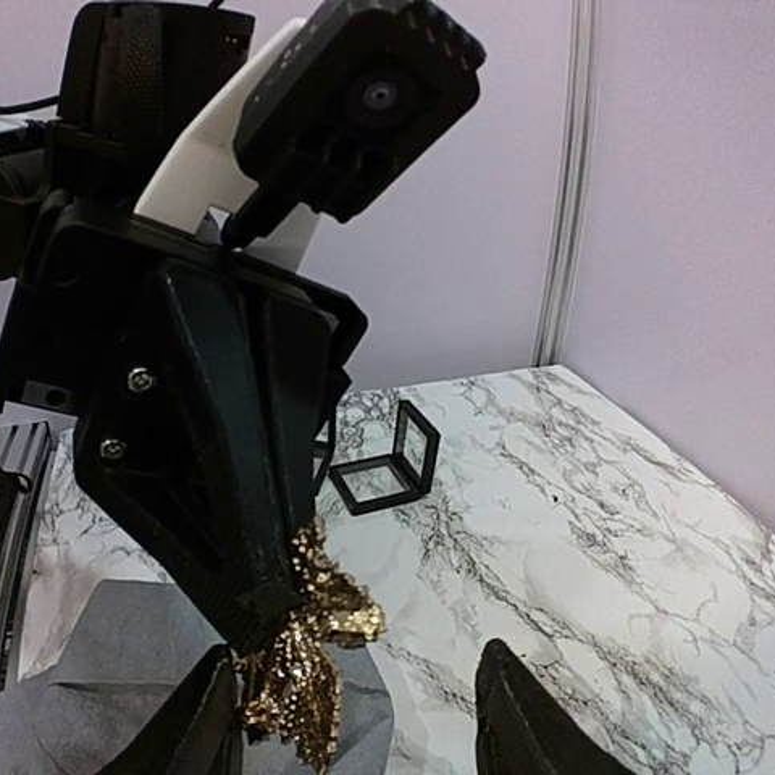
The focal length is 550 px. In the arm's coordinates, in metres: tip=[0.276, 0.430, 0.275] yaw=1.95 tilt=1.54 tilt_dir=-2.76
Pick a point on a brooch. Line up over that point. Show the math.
Brooch: at (310, 653)
Going straight down, the gripper lands at: (356, 669)
Error right in the picture ≈ -0.007 m
Error up in the picture ≈ -0.008 m, after correcting for the viewing angle (in raw pixels, the point is above the landing spot)
Picture right, in the arm's axes = (cos(yaw), sin(yaw)) = (cos(1.95), sin(1.95)) = (-0.370, 0.929)
Picture up, in the arm's axes = (-sin(yaw), cos(yaw)) = (-0.929, -0.370)
Move = error right * picture right + error up * picture up = -0.007 * (-0.370, 0.929) + (-0.008) * (-0.929, -0.370) = (0.010, -0.004) m
New position = tip + move = (0.276, 0.430) + (0.010, -0.004) = (0.286, 0.426) m
Length of the move = sqrt(0.010^2 + (-0.004)^2) = 0.011 m
Already lined up (within 0.02 m)? 0.011 < 0.02, so yes
